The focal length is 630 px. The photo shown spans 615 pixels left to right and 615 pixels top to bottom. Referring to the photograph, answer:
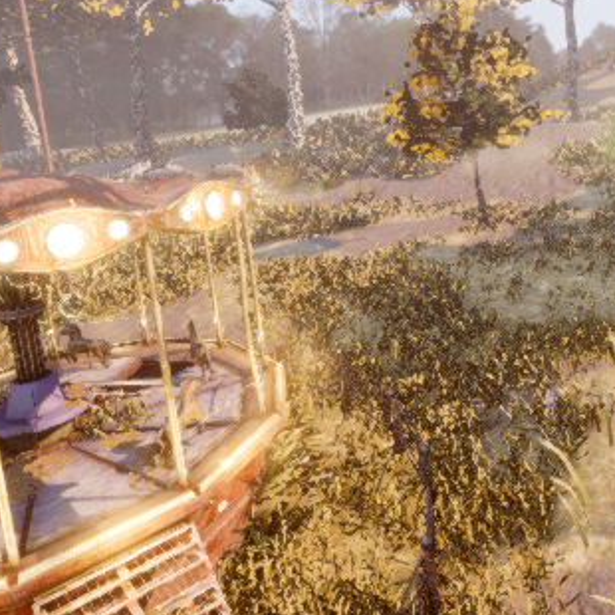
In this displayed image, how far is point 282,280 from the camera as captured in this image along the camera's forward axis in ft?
61.7

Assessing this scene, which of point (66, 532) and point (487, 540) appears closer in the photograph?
point (66, 532)

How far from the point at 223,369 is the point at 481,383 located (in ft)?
16.7

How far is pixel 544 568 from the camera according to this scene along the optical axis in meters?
8.33

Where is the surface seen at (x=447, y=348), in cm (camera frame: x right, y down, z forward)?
(318, 83, 1438)

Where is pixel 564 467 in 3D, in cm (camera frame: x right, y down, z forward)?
(389, 232, 978)

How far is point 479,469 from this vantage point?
34.6 feet

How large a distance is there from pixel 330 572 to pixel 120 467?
3.34 m

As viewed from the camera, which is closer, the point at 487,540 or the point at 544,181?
the point at 487,540

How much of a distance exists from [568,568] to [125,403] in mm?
7685

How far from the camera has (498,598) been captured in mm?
8474

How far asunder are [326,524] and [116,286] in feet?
42.0

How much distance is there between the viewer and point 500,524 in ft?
30.6

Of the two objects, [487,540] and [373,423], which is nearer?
[487,540]

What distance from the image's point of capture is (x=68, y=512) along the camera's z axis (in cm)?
917

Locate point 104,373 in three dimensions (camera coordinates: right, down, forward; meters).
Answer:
(-3.99, 1.17, 13.91)

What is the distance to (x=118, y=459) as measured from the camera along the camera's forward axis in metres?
10.3

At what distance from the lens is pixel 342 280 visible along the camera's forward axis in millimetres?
18487

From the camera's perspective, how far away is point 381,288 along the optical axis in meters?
17.5

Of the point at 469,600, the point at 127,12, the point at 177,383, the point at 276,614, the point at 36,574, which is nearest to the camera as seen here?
the point at 36,574

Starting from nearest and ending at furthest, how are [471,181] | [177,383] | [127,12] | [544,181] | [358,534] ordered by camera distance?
[358,534]
[177,383]
[544,181]
[471,181]
[127,12]

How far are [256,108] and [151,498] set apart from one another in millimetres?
38964

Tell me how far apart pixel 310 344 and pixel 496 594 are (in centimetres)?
863
